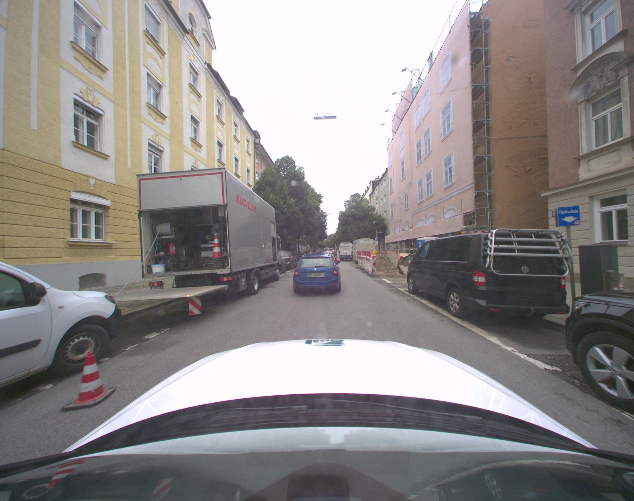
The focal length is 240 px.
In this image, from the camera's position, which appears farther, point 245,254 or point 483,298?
point 245,254

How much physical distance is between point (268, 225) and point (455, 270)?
8056mm

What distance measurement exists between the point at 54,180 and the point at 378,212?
43.9 m

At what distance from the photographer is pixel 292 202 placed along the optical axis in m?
23.0

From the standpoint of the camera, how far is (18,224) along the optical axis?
24.5 feet

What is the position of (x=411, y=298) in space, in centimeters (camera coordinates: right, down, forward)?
(289, 155, 762)

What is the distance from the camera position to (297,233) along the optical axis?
124 ft

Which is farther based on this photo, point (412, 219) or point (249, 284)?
point (412, 219)

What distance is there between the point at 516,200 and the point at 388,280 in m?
9.00

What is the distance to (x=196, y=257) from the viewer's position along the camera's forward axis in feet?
26.5

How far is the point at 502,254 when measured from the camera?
15.1 ft

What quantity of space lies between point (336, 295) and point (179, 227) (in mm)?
5424

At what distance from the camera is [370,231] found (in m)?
39.9

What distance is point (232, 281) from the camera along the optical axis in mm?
6778

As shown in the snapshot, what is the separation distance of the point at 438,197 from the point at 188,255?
56.5 ft

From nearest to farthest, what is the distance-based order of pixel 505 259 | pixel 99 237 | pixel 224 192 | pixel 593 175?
pixel 505 259
pixel 224 192
pixel 593 175
pixel 99 237

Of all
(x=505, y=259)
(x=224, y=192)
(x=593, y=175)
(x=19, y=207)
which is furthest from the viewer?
(x=593, y=175)

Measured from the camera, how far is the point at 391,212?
3178 centimetres

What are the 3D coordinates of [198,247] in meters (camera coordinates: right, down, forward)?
(-4.31, -0.04, 8.30)

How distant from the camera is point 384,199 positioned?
140ft

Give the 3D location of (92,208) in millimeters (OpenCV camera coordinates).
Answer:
(-9619, -1691, 9985)

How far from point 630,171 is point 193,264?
1424 centimetres

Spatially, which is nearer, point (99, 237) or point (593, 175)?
point (593, 175)
